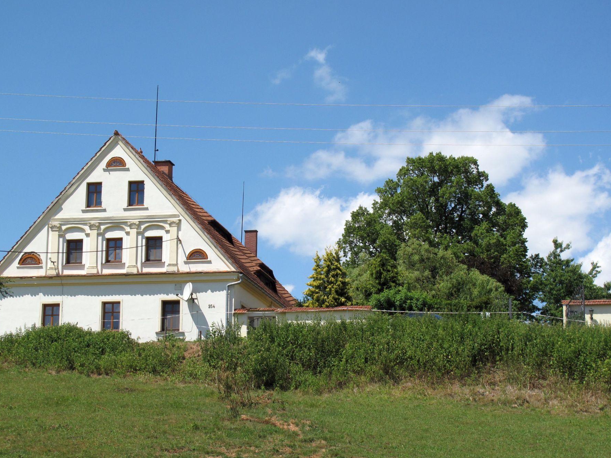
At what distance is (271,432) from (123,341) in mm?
12238

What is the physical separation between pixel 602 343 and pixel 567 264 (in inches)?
1268

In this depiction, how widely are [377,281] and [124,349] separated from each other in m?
16.5

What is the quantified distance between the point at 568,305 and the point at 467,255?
17.7 meters

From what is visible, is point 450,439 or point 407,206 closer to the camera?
point 450,439

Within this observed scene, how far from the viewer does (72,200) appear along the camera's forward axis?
33126 mm

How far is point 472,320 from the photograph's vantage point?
2728 centimetres

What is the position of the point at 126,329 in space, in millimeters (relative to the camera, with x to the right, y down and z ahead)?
(-8006, 4490, 31239)

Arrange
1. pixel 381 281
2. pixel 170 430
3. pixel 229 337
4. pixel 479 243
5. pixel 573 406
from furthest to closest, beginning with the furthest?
pixel 479 243 > pixel 381 281 > pixel 229 337 > pixel 573 406 > pixel 170 430

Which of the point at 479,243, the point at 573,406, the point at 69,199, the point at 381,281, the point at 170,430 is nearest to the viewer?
the point at 170,430

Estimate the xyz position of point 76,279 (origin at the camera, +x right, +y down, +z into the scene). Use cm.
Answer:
(-1052, 233, 3210)

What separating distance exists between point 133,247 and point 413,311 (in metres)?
13.6

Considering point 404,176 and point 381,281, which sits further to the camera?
point 404,176

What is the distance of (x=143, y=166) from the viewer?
3290 cm

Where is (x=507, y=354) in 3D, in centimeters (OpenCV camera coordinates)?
(745, 464, 2583)

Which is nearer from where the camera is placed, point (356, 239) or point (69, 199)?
point (69, 199)

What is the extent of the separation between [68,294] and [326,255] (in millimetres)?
16960

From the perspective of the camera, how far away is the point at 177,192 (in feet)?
116

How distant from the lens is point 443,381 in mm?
25825

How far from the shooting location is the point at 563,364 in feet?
82.1

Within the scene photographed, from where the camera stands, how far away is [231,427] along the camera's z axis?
19423 millimetres

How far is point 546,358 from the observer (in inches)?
998

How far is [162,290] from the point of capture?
31.5 metres
